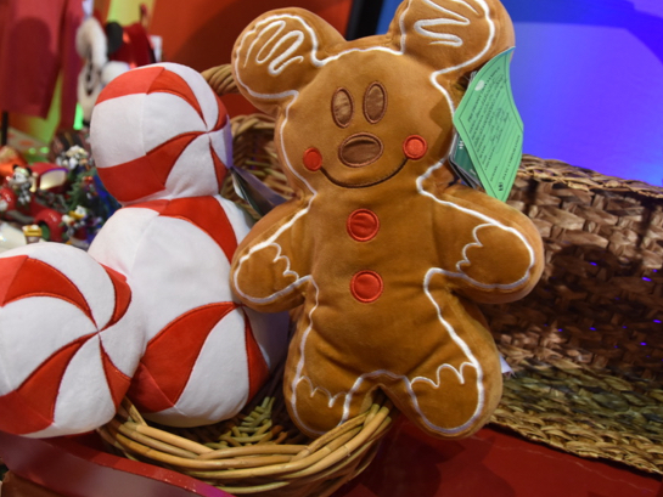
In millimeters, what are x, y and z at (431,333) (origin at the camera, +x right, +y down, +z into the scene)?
(102, 87, 577)

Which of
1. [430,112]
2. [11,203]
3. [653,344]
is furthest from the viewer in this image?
[11,203]

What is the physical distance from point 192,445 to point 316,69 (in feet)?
1.38

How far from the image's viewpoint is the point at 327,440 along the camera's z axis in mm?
589

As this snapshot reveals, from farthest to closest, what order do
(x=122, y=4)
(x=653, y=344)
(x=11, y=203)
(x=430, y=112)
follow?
(x=122, y=4) > (x=11, y=203) > (x=653, y=344) > (x=430, y=112)

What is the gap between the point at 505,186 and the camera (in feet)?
1.88

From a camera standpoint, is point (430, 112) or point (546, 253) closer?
point (430, 112)

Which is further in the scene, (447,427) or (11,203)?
(11,203)

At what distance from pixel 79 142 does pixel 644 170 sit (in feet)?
3.78

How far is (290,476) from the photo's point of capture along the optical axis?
0.55 metres

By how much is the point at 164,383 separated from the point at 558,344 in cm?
60

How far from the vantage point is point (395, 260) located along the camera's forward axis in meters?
0.57

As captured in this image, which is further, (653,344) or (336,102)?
(653,344)

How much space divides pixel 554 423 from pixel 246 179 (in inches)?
22.3

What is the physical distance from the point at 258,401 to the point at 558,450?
432mm

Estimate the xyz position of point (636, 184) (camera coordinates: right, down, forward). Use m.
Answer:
(0.41, -0.09, 0.76)

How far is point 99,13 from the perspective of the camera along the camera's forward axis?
1569mm

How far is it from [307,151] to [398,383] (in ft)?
0.89

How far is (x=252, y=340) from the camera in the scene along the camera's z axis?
670 millimetres

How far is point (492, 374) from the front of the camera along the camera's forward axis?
570mm

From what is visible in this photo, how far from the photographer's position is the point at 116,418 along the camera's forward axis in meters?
0.58

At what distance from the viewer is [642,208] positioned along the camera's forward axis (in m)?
0.78

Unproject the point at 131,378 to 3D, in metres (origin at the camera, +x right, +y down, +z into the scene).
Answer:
(-0.21, 0.14, 0.58)
